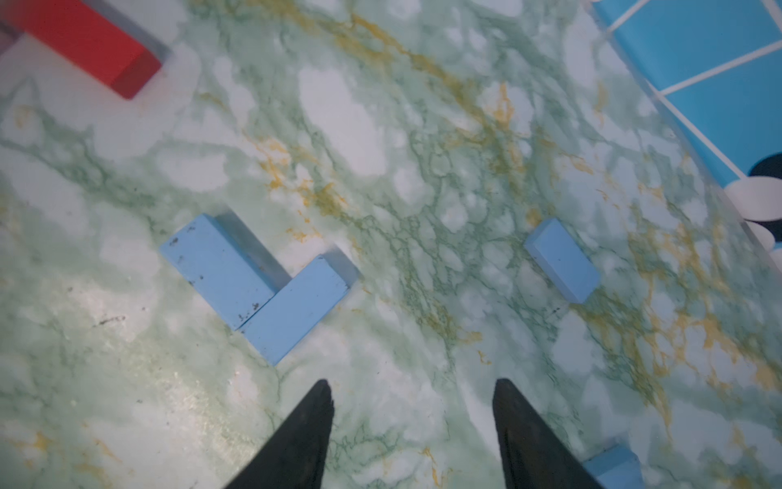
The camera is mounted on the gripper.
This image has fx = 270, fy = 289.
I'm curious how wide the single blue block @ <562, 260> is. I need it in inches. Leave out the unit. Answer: 1.3
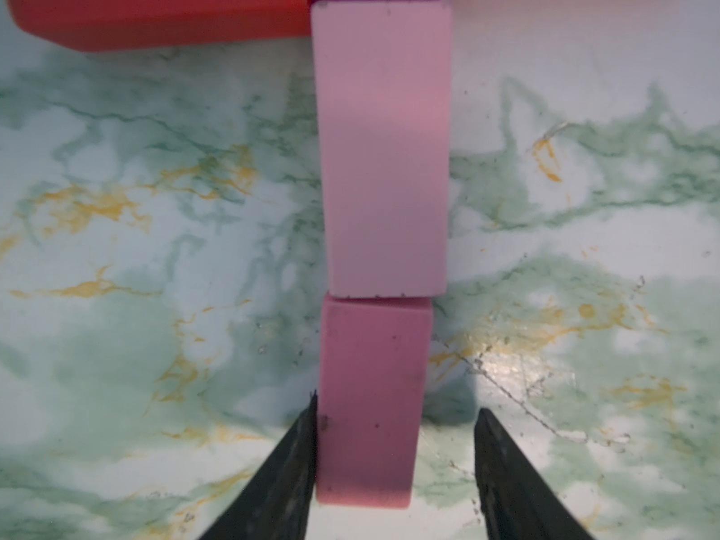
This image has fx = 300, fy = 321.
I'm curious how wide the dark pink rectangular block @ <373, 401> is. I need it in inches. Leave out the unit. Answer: 1.1
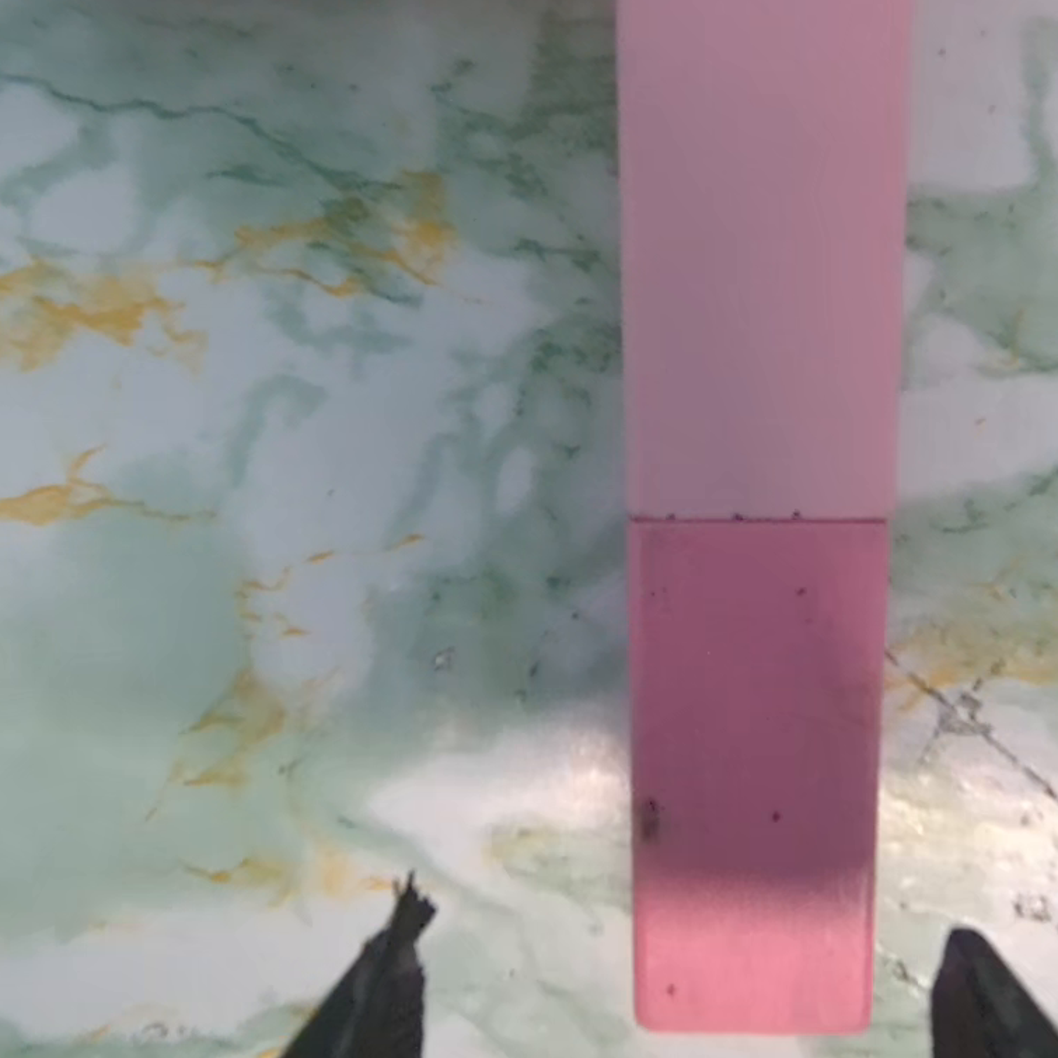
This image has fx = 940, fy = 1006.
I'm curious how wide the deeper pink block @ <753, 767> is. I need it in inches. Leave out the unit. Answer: 1.1
